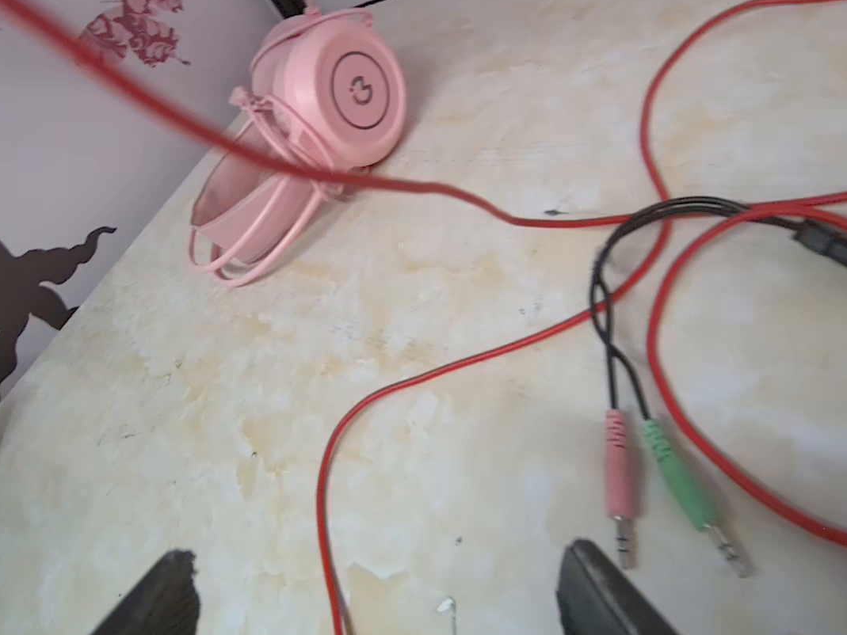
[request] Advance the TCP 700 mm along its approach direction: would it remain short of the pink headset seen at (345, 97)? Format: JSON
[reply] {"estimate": false}
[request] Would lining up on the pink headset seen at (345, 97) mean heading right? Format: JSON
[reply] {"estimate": false}
